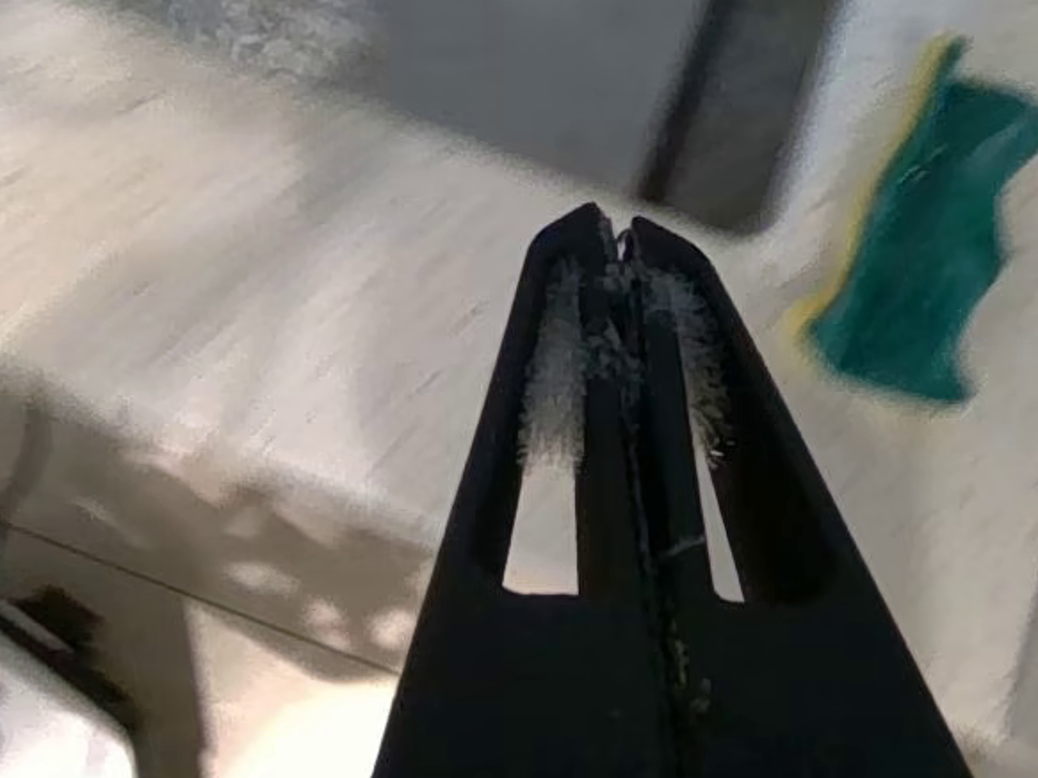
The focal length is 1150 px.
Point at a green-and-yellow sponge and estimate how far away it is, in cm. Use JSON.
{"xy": [930, 251], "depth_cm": 31.4}
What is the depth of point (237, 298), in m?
0.308
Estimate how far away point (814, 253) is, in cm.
31.8
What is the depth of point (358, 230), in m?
0.314
